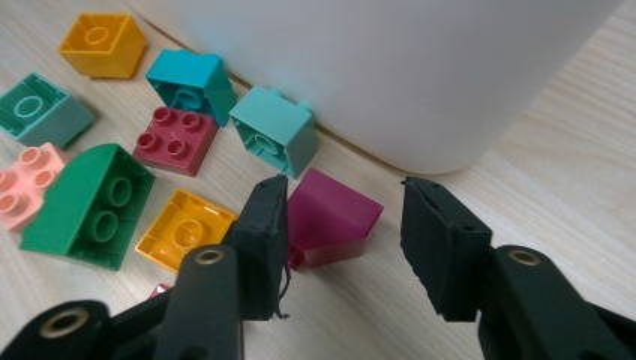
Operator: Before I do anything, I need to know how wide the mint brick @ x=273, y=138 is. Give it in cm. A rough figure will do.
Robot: 4 centimetres
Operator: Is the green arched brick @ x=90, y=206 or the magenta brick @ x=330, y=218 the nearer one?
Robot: the magenta brick
